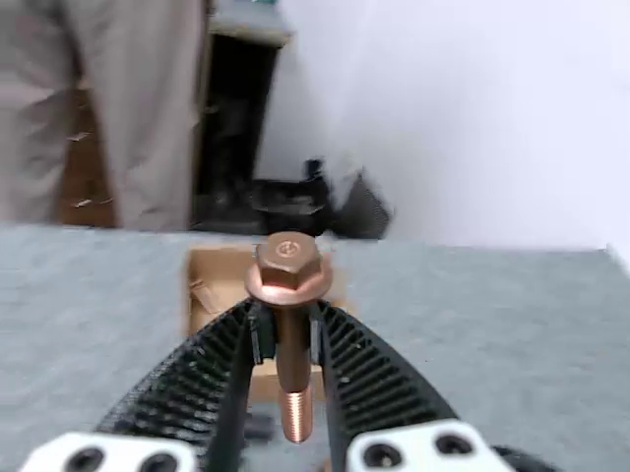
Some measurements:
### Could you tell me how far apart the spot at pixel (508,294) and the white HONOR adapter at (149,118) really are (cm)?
not visible

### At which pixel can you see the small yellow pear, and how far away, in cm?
not found

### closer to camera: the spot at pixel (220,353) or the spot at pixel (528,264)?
spot at pixel (220,353)

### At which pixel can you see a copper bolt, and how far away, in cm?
(284,340), 12.9 centimetres

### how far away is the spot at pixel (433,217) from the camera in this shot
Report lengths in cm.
124.9

